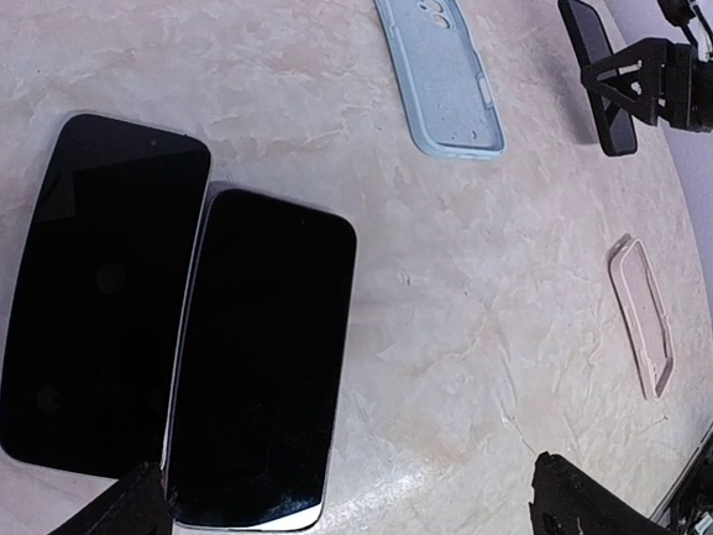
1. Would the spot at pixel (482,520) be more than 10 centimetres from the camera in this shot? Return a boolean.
True
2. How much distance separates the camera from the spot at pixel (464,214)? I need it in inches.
Roughly 10.3 inches
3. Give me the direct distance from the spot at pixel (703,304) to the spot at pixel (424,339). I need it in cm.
Roughly 53.1 centimetres
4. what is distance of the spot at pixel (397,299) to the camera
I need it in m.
Roughly 0.224 metres
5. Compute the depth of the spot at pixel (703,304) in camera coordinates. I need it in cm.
Roughly 48.8 centimetres
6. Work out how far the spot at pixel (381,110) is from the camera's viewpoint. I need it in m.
Roughly 0.245 metres
